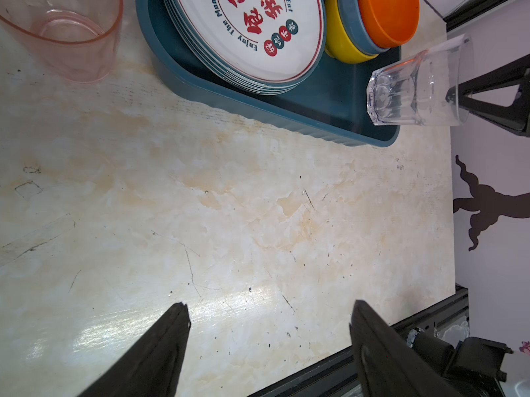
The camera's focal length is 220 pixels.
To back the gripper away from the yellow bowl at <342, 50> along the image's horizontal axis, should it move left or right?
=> Left
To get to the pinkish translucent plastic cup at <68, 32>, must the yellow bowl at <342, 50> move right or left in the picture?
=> Left
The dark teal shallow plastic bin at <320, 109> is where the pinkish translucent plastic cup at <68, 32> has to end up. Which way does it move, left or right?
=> Right
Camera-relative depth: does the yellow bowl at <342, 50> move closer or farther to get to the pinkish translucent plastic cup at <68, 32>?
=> Closer
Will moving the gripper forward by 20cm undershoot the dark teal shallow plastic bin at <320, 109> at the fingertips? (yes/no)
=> Yes
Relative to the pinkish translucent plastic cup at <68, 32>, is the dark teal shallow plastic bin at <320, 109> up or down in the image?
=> Down
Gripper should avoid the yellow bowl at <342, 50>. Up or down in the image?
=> Down
